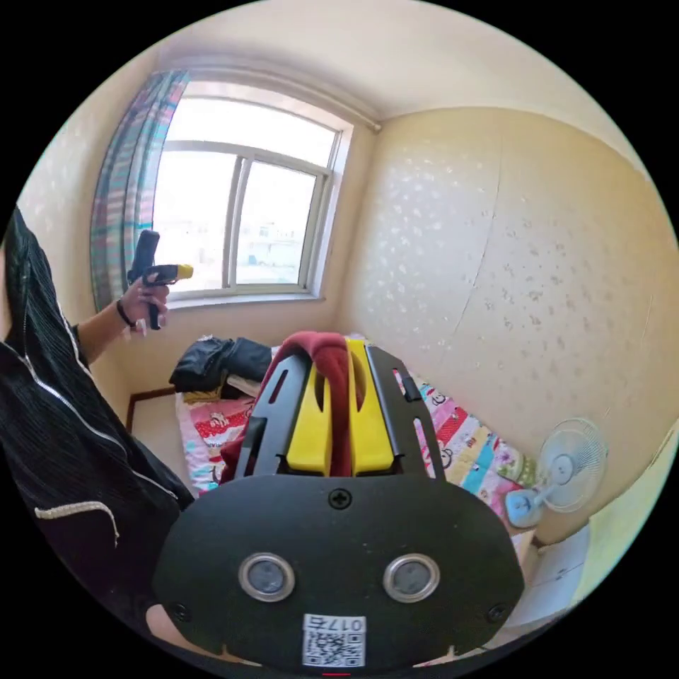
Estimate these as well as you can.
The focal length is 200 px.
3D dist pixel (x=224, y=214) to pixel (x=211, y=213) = 12 centimetres.
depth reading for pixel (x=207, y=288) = 154 centimetres.
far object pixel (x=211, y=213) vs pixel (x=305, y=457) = Pixel (x=211, y=213).
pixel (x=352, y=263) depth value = 208 centimetres.
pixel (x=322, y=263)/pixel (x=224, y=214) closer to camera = Pixel (x=224, y=214).
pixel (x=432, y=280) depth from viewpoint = 140 centimetres.
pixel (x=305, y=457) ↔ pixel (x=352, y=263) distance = 224 centimetres.
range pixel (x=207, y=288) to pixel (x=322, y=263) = 118 centimetres.
